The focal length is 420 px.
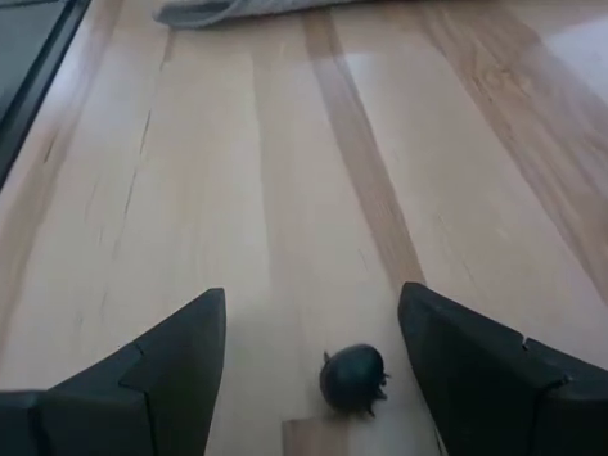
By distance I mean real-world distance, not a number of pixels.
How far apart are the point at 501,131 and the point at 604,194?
0.039m

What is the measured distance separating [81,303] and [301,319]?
67mm

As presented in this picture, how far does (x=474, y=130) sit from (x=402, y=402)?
0.340 ft

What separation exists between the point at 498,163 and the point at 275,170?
7.6 centimetres

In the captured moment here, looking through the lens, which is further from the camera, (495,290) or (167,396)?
(495,290)

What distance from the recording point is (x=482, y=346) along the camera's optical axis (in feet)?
0.243

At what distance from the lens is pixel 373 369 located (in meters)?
0.097

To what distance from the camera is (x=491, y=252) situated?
126 millimetres

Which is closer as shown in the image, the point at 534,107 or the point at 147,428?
the point at 147,428

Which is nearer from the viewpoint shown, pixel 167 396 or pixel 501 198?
pixel 167 396

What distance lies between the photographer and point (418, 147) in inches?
6.06

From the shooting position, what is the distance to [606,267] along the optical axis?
121mm

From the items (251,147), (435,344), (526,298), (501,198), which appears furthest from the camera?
(251,147)

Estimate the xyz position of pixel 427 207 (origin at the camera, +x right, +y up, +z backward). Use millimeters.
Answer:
(39, 7, -137)

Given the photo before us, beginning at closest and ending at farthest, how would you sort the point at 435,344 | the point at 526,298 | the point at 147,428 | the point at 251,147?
the point at 147,428 → the point at 435,344 → the point at 526,298 → the point at 251,147

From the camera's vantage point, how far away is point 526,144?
0.151 metres

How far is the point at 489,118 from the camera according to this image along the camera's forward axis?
0.528 feet

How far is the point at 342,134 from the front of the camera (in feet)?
0.528

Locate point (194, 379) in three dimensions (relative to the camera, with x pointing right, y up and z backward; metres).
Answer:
(-0.020, -0.028, -0.075)

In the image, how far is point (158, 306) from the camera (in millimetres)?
120

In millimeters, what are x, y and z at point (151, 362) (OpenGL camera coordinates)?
(-24, -21, -64)

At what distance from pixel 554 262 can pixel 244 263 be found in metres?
0.089

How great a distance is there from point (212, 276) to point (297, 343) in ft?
0.110
